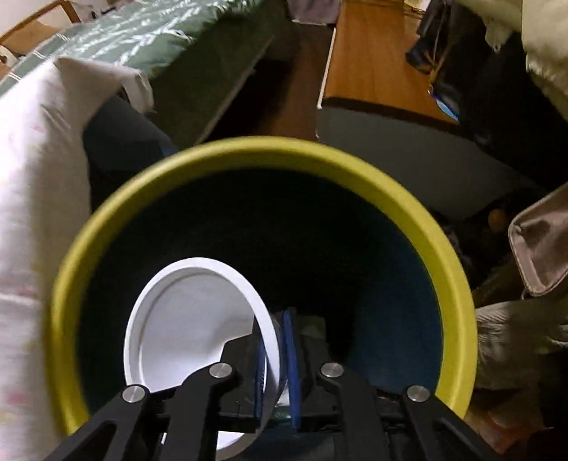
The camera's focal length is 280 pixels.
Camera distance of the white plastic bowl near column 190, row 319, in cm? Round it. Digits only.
14
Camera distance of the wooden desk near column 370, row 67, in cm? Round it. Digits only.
48
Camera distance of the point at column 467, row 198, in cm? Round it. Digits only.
48
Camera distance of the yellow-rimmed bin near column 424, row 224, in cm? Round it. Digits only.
14
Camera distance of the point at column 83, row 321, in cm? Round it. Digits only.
13
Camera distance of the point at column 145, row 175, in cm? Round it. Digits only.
16
